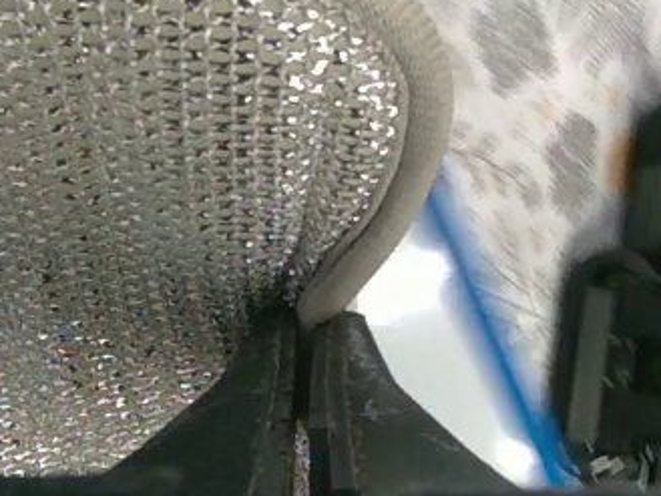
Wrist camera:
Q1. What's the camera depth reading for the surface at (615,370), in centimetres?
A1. 51.2 cm

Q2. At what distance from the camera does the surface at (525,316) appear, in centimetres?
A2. 47.7 cm

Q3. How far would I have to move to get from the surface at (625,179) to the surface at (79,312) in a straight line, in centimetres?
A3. 46.0 cm

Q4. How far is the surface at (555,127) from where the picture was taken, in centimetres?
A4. 47.8 cm

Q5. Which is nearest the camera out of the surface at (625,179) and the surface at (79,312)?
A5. The surface at (79,312)

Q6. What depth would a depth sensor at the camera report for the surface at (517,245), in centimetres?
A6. 46.5 cm

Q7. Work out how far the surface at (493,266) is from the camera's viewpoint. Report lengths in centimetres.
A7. 45.1 cm

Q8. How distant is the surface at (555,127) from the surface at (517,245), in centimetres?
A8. 7.1 cm

